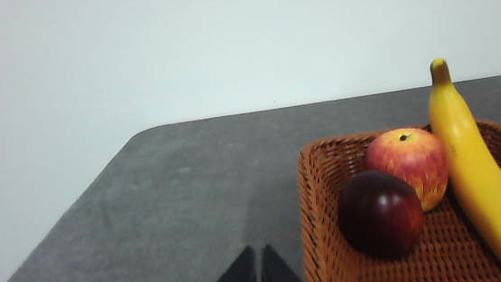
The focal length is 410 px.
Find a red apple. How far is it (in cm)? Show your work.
Location: (408, 153)
Endpoints: (379, 136), (445, 185)
Size in pixels = √((445 - 379)² + (185 - 136)²) = 82 px
Physical size ≈ 6.8 cm
Depth = focal length × physical size / size in pixels = 410 × 6.8 / 82 = 34.0 cm
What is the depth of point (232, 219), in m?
0.427
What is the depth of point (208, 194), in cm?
48.5
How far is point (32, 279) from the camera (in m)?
0.389
